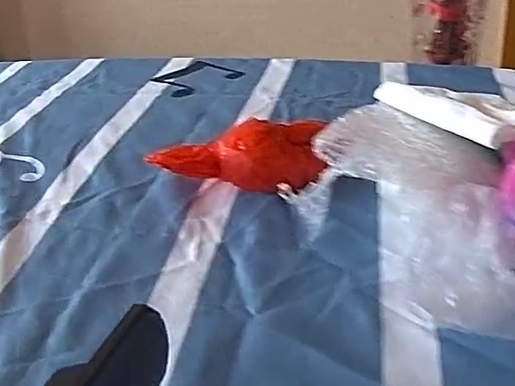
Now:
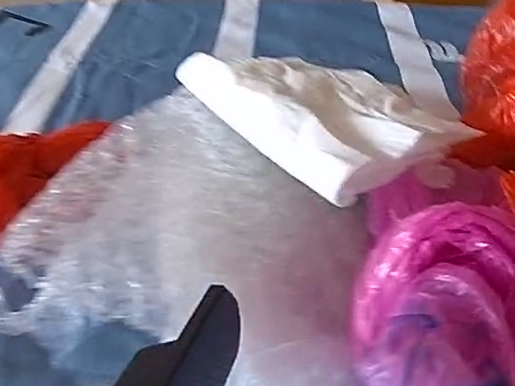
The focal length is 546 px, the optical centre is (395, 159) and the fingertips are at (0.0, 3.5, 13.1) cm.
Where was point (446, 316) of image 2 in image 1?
out of view
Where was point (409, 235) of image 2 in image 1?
out of view
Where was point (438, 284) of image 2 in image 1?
out of view
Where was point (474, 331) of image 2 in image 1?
out of view
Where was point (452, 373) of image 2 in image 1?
out of view
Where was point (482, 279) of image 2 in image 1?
out of view
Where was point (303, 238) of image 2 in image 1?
[466, 166]
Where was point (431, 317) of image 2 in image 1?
out of view
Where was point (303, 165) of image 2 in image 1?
[467, 128]
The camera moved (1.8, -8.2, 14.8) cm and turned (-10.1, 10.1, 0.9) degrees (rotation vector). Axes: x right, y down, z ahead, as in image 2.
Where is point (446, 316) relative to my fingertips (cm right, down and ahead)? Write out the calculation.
Same point in image 1: out of view, so can't triangulate
Depth by eye ≈ 14.0 cm
Right of the camera = (x - centre x) * depth / focal length = (446 - 395) * 14.0 / 546 = 1.3 cm
Down from the camera = (y - centre y) * depth / focal length = (316 - 159) * 14.0 / 546 = 4.0 cm
Offset = (right, down, depth) - fingertips = (1.3, 4.0, 14.0) - (0.0, 3.5, 13.1) = (1.3, 0.5, 0.9) cm
If I closed now, would that point be between the fingertips? maybe
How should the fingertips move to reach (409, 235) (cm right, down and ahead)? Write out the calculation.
Same point in image 1: out of view, so can't triangulate
Depth by eye ≈ 15.9 cm
Right of the camera = (x - centre x) * depth / focal length = (409 - 395) * 15.9 / 546 = 0.4 cm
Down from the camera = (y - centre y) * depth / focal length = (235 - 159) * 15.9 / 546 = 2.2 cm
Offset = (right, down, depth) - fingertips = (0.4, 2.2, 15.9) - (0.0, 3.5, 13.1) = (0.4, -1.3, 2.8) cm
If I closed now, would that point be between the fingertips? no
